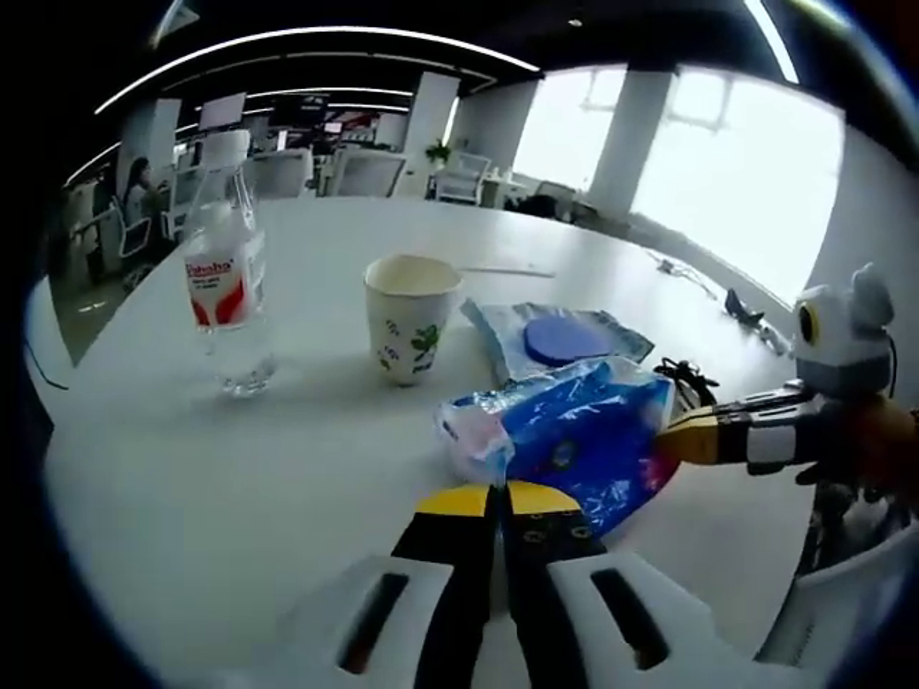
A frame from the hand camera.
(1) Of the paper cup near (404, 316) and the crumpled blue plastic bag near (575, 442), which is a longer way from the camera?
Solution: the paper cup
(2) How wide is the paper cup near (404, 316) where the fingers would close on it?
Solution: about 5.5 centimeters
(3) Guess the length of the paper cup near (404, 316).
Solution: about 9.4 centimeters
